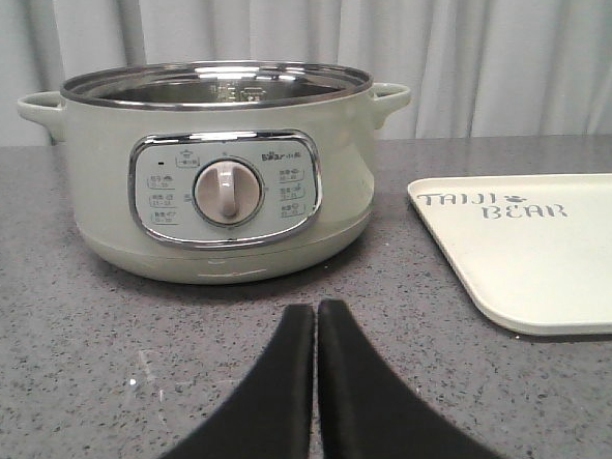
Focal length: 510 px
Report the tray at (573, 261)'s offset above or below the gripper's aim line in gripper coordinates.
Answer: down 113mm
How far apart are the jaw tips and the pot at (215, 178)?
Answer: about 202mm
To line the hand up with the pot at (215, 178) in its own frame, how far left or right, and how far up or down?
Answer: left 55mm / down 25mm
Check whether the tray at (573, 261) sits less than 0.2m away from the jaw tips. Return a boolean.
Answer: false
